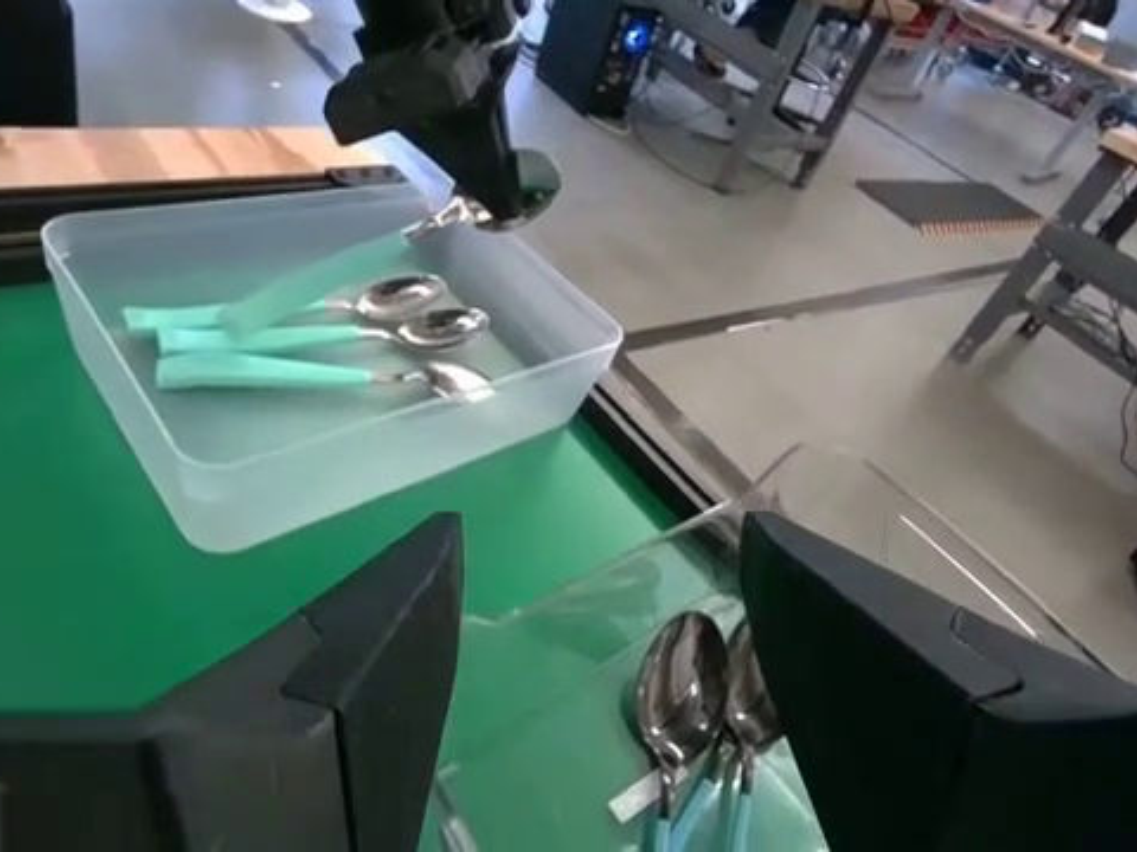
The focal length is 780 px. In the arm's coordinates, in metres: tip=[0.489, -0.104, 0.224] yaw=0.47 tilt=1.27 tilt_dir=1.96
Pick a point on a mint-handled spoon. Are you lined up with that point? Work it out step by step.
Mint-handled spoon: pixel (328, 266)
Going straight down, the gripper lands: below the image
Error right in the image ≈ -0.107 m
Error up in the image ≈ 0.357 m
Image right, in the arm's axes = (cos(yaw), sin(yaw)) = (cos(0.47), sin(0.47)) = (0.892, 0.453)
Image up, in the arm's axes = (-sin(yaw), cos(yaw)) = (-0.453, 0.892)
Move = error right * image right + error up * image up = -0.107 * (0.892, 0.453) + 0.357 * (-0.453, 0.892) = (-0.257, 0.270) m
New position = tip + move = (0.489, -0.104) + (-0.257, 0.270) = (0.232, 0.166) m
Distance to move = sqrt((-0.257)^2 + 0.270^2) = 0.373 m
Lined up (within 0.02 m)? 0.373 >= 0.02, so no
